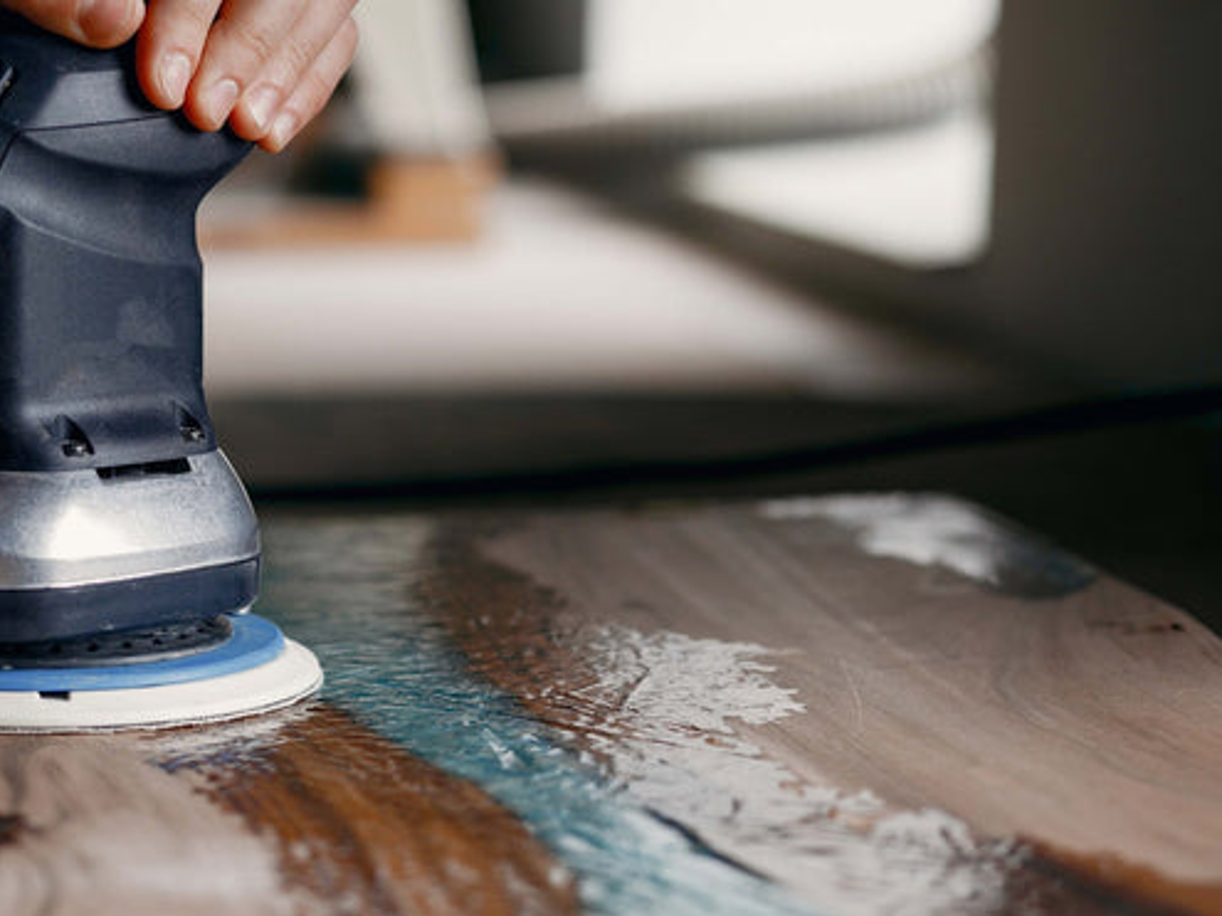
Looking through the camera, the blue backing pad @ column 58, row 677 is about 0.89m away.
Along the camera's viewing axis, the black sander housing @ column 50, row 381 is 0.90m out.
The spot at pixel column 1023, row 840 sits 0.79m from the camera.
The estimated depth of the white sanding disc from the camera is 0.88m.
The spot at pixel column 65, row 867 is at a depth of 0.77m.
